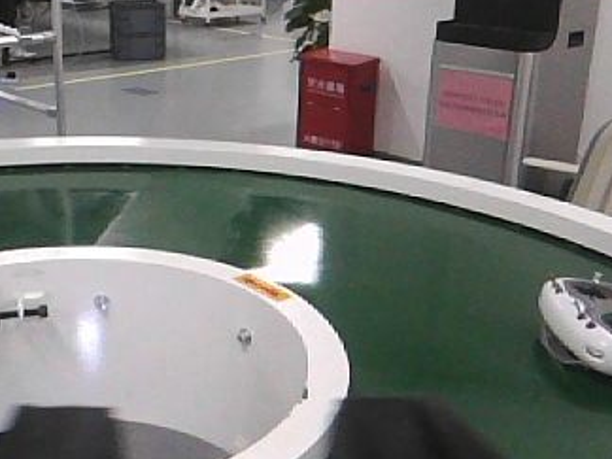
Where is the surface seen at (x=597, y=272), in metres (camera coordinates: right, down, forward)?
(0.370, 0.055, 1.239)

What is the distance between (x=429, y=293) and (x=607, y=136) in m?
0.782

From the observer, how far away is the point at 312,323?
0.975 meters

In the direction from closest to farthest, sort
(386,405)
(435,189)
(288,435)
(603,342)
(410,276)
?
(386,405) → (288,435) → (603,342) → (410,276) → (435,189)

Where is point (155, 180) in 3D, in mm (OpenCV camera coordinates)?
(-248, -81, 1528)

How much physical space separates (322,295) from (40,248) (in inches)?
13.82

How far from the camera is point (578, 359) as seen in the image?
0.979m

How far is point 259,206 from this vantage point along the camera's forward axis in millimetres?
1433

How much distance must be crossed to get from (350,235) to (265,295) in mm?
325

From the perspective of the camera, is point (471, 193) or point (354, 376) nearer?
point (354, 376)

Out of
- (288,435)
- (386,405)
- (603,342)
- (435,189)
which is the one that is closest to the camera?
(386,405)

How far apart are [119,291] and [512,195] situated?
2.068ft

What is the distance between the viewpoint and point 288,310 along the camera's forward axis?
100.4 centimetres

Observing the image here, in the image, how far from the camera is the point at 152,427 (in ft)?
3.886

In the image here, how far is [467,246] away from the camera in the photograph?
1.311m

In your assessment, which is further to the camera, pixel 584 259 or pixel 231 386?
pixel 584 259

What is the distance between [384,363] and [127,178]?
0.702 meters

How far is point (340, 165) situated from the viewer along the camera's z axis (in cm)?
157.0

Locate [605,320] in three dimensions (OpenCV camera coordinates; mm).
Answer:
(300, 91, 980)

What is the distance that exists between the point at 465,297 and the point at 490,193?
1.091ft

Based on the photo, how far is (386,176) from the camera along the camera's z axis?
1.529 m

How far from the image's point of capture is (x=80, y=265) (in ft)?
3.666
